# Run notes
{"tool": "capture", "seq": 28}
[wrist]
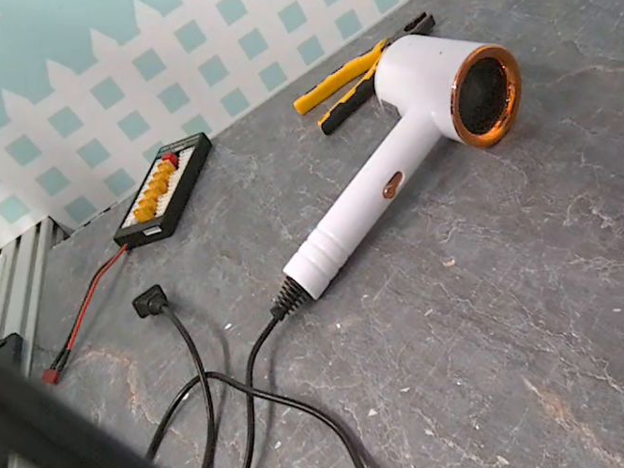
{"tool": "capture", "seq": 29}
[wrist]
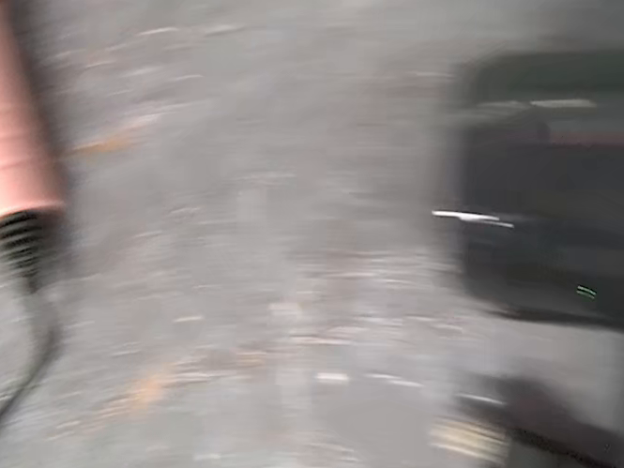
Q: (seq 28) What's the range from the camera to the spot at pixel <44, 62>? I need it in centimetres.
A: 75.2cm.
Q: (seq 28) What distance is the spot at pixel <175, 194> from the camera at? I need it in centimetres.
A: 68.0cm.
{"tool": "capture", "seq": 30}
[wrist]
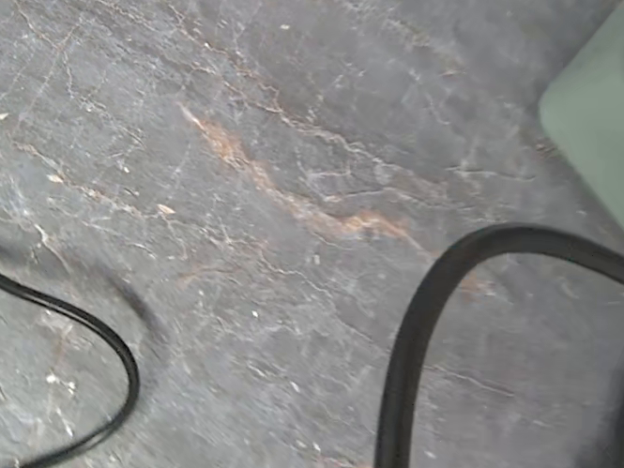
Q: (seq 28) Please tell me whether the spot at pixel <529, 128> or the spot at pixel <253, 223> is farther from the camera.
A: The spot at pixel <253, 223>.
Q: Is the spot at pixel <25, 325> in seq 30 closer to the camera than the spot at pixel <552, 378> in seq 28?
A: Yes.
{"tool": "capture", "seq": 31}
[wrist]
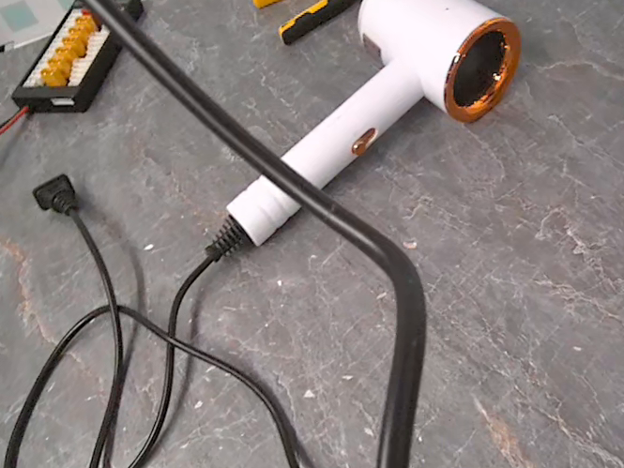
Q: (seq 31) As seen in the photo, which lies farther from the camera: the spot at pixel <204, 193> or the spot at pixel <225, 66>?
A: The spot at pixel <225, 66>.
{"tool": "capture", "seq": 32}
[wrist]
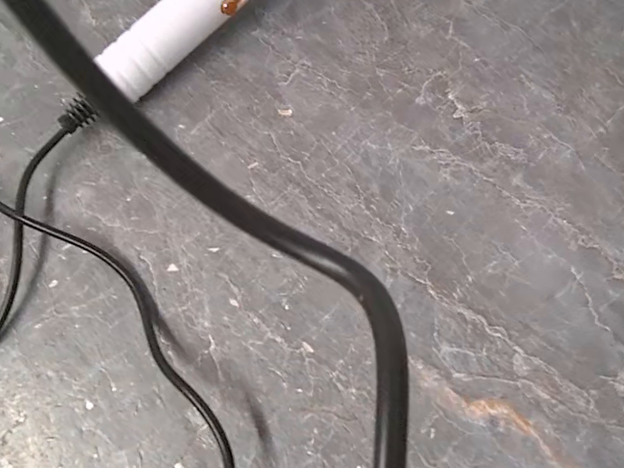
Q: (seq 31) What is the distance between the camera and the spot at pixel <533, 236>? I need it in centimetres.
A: 40.0cm.
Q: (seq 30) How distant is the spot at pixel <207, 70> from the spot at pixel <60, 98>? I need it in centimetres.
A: 6.6cm.
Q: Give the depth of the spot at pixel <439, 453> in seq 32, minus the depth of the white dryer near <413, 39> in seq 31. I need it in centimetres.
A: -13.9cm.
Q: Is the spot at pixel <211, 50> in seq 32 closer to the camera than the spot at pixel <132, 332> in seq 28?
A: Yes.
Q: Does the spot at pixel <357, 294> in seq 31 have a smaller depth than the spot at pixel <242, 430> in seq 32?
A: No.
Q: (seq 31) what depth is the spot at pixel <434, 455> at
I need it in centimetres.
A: 34.3cm.
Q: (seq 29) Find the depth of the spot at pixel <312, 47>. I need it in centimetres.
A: 25.2cm.
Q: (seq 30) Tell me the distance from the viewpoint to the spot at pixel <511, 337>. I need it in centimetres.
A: 33.5cm.
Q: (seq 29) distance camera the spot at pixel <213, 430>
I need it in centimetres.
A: 24.7cm.
